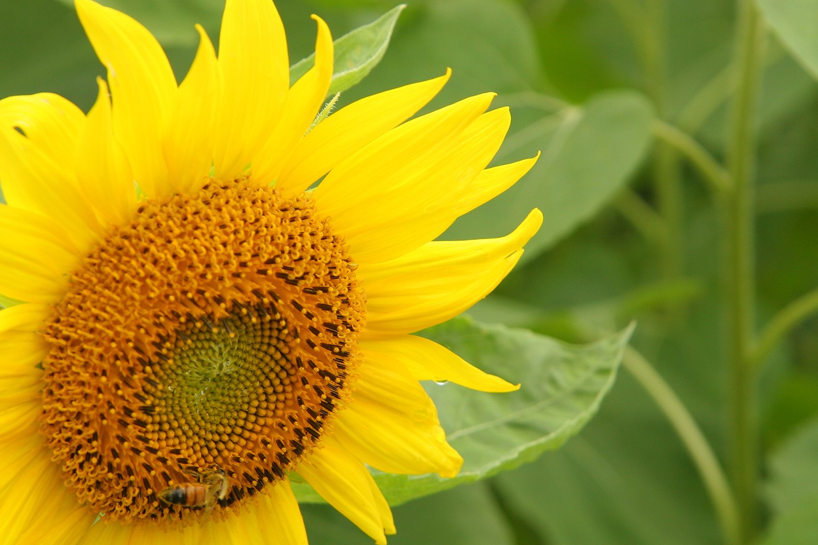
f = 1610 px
For the brown disc floret located at [199, 351], the width is 0.07 metres.
In camera coordinates, the honeybee located at [199, 490] has a depth of 0.31 metres.
